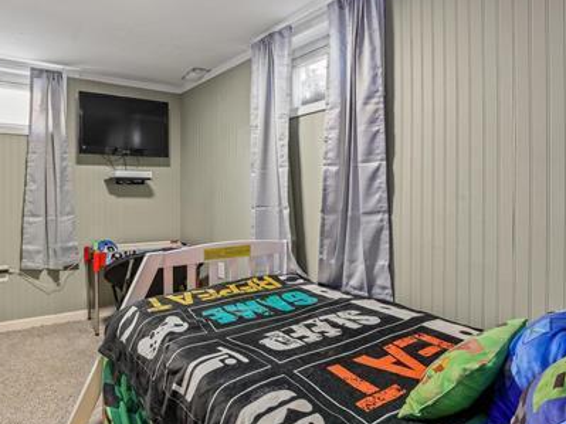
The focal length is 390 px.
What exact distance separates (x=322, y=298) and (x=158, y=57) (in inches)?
94.3

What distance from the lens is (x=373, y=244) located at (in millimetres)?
2135

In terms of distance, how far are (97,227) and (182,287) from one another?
45.7 inches

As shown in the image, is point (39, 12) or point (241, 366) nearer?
point (241, 366)

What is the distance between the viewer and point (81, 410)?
1795mm

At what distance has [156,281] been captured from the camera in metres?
3.07

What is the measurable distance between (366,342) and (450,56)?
4.43 feet

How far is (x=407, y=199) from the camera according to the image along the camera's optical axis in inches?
81.0

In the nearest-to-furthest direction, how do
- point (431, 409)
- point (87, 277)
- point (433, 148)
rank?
point (431, 409) < point (433, 148) < point (87, 277)

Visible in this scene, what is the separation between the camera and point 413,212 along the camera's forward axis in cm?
204

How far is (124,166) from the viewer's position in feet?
12.2

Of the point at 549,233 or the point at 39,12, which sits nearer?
the point at 549,233

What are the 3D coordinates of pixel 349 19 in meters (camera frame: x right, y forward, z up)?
(0.36, 2.13, 1.06)

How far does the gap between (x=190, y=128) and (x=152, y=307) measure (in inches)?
98.6

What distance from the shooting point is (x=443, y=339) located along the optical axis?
1.51 metres

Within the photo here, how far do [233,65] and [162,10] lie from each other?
39.4 inches

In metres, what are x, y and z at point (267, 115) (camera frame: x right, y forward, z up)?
(-0.12, 2.73, 0.69)

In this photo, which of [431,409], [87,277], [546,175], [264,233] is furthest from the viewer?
[87,277]

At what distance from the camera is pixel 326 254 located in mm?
2308

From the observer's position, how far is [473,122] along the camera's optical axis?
1.80 m

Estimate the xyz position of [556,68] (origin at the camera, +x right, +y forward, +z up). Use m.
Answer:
(1.03, 1.55, 0.55)

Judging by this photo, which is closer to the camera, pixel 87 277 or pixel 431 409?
pixel 431 409

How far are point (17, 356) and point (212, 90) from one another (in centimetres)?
267
